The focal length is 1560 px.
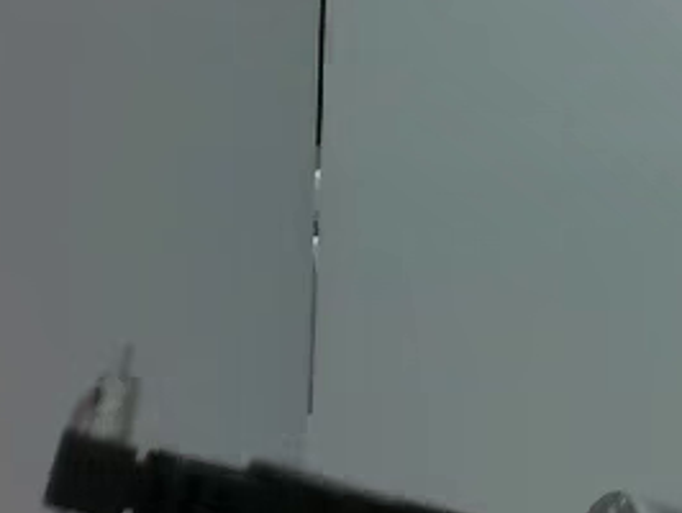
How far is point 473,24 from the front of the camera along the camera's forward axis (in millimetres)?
898

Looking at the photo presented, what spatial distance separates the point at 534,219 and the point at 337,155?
0.416 feet

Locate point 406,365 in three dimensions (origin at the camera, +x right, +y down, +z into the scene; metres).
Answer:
(0.037, 0.062, 0.894)

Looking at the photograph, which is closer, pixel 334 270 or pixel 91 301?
pixel 91 301

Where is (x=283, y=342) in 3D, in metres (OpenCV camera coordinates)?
(-0.032, 0.048, 0.882)

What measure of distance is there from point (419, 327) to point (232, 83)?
181mm

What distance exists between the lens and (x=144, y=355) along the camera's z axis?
2.447 ft

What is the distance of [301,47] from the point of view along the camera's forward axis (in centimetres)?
90.0

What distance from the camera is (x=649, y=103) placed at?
0.856 metres

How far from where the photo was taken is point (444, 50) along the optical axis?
902 mm

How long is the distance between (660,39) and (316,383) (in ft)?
0.912

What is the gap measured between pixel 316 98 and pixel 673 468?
0.964ft

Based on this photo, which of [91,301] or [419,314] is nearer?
[91,301]

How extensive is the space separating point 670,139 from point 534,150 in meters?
0.076

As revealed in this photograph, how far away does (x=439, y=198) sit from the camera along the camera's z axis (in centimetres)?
89.5

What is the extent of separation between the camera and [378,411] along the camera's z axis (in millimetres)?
898

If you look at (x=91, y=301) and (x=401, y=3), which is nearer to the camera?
(x=91, y=301)

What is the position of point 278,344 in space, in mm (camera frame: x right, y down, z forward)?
(-35, 49, 875)

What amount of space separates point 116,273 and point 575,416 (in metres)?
0.279

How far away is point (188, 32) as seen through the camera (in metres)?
0.781

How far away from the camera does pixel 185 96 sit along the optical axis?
2.556ft
